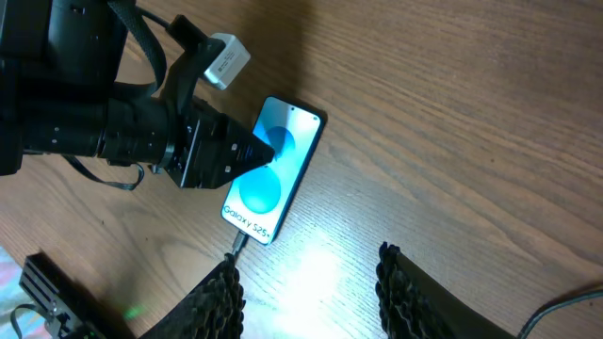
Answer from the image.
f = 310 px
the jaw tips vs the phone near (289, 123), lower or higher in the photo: Lower.
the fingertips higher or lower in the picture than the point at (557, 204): Lower.
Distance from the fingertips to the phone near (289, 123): 25 centimetres.
